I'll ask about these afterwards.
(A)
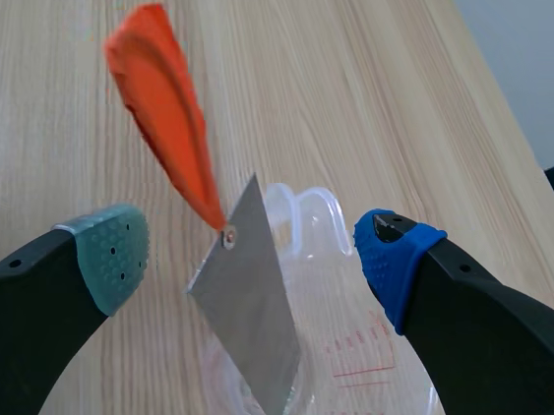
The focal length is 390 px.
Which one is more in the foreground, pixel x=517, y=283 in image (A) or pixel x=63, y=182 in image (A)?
It looks like pixel x=63, y=182 in image (A) is nearer.

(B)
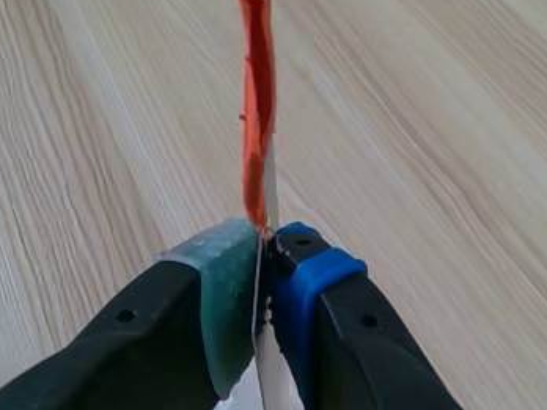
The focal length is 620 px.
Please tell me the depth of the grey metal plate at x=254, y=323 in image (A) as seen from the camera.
Somewhere near 14.5 centimetres.

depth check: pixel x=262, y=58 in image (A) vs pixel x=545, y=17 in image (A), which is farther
That's pixel x=545, y=17 in image (A).

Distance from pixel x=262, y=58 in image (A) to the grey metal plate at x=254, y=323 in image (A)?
Just about 26.5 centimetres.

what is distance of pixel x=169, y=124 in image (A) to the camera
Roughly 8.4 centimetres.

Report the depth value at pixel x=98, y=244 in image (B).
About 36.9 centimetres from the camera.

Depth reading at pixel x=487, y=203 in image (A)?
Looks like 37.8 centimetres.

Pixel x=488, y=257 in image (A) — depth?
34.3 centimetres.

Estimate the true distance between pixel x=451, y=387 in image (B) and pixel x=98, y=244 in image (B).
Around 21.6 centimetres, point to point.

